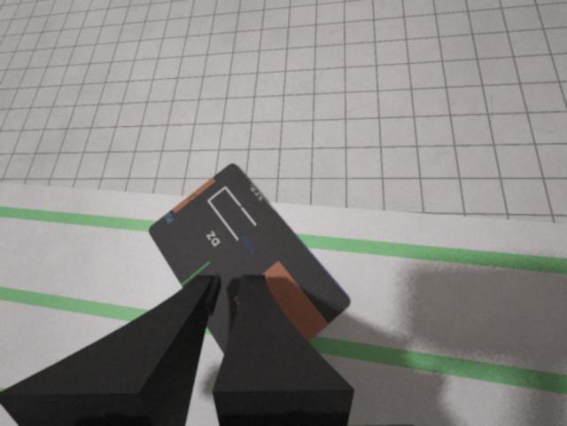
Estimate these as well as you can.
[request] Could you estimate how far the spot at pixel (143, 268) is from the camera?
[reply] 11.8 cm.
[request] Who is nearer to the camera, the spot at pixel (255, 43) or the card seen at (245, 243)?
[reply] The card seen at (245, 243).
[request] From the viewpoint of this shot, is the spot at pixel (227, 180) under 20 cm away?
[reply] Yes.
